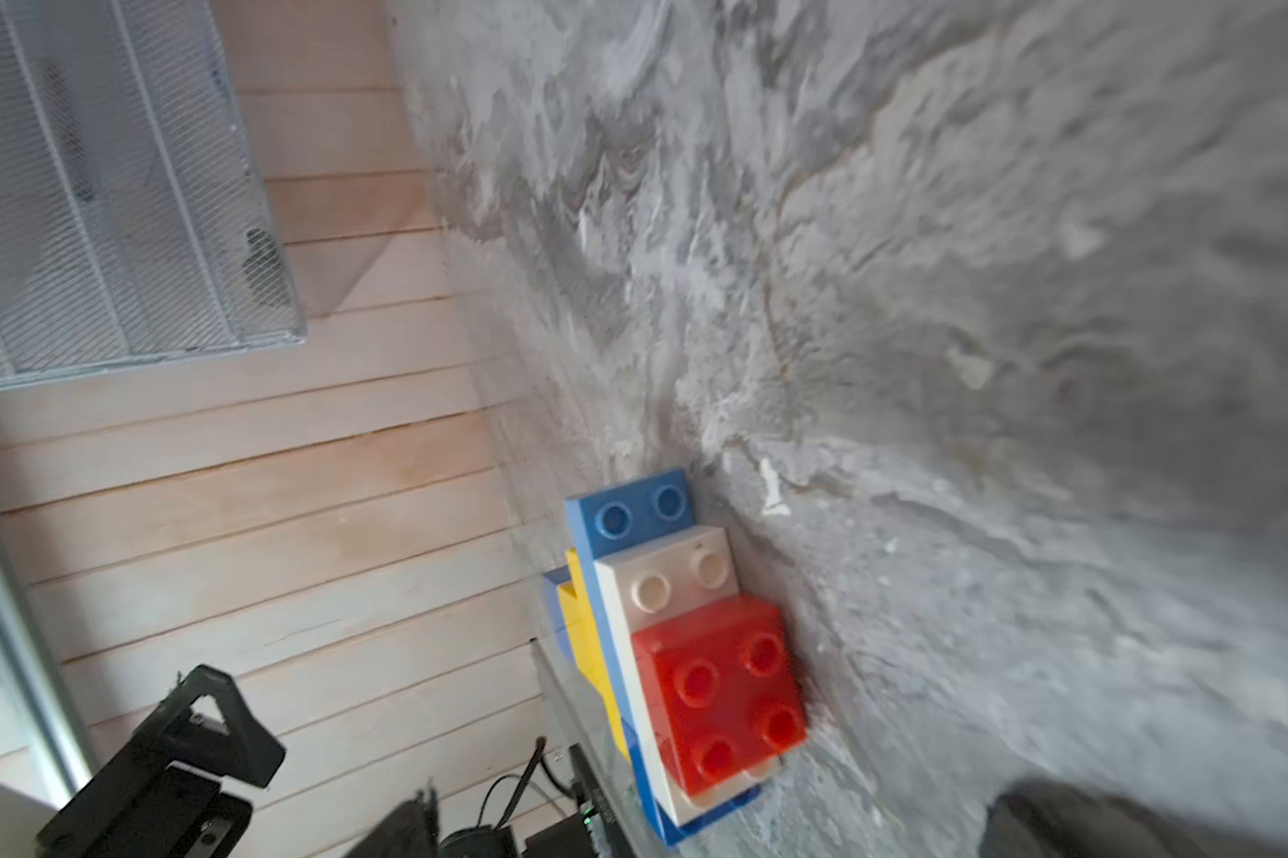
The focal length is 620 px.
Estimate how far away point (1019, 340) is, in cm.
7.3
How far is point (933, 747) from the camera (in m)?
0.11
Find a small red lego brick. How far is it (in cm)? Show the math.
Location: (715, 666)
Edges: (649, 712), (791, 674)
Span in the image = √((791 − 649)² + (712 − 674)²) = 147 px
Physical span ≈ 3.4 cm
Distance from the camera = focal length × physical span ÷ span in the image = 620 × 3.4 ÷ 147 = 14.3 cm
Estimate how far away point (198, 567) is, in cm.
59.8
